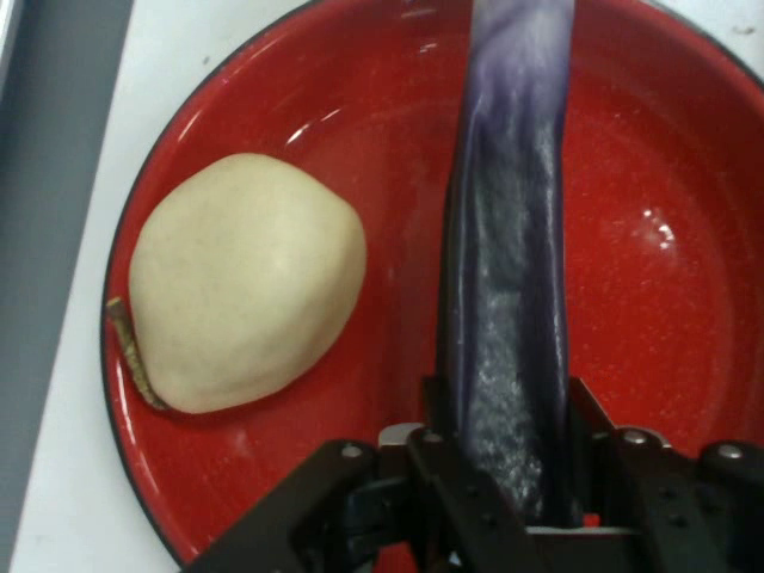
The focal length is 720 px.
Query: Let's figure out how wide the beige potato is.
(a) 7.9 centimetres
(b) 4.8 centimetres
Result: (a) 7.9 centimetres
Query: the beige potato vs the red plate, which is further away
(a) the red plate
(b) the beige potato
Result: (a) the red plate
